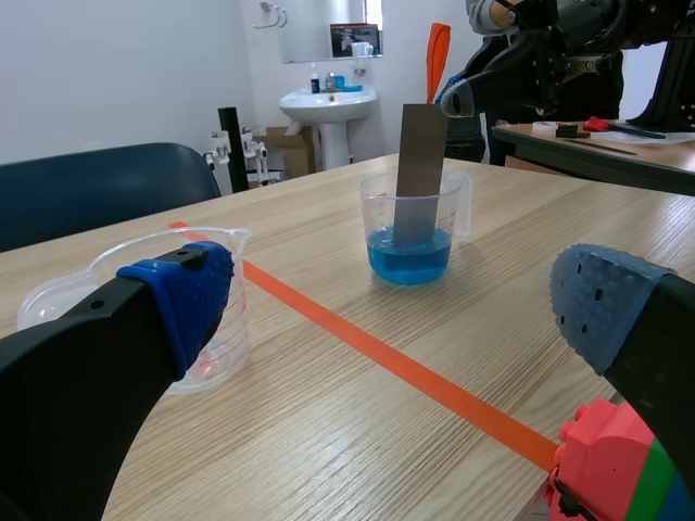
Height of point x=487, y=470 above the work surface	0.0 cm
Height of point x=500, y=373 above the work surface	0.0 cm
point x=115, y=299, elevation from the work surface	14.8 cm
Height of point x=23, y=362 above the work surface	15.1 cm
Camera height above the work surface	18.5 cm
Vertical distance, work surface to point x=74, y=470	12.9 cm
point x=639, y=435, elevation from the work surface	4.7 cm
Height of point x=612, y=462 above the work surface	3.4 cm
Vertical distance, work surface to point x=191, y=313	13.6 cm
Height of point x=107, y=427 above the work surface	13.0 cm
